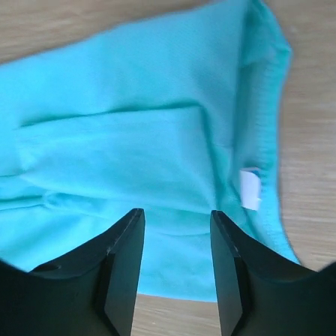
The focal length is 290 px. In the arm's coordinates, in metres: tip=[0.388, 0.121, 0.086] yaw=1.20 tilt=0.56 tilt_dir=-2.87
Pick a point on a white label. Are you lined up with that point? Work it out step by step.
White label: pixel (249, 188)
Spot straight below the gripper: (207, 172)
Gap right in the picture ≈ 0.028 m
Gap up in the picture ≈ -0.011 m
Picture right, in the arm's axes = (cos(yaw), sin(yaw)) = (cos(1.20), sin(1.20)) = (0.362, 0.932)
Picture up, in the arm's axes = (-sin(yaw), cos(yaw)) = (-0.932, 0.362)
Move = gap right × picture right + gap up × picture up = 0.028 × (0.362, 0.932) + (-0.011) × (-0.932, 0.362) = (0.020, 0.022) m
Goal = tip + move = (0.388, 0.121) + (0.020, 0.022) = (0.408, 0.143) m
Length of the move = √(0.020² + 0.022²) = 0.030 m
Lined up (within 0.02 m)? 0.030 ≥ 0.02, so no
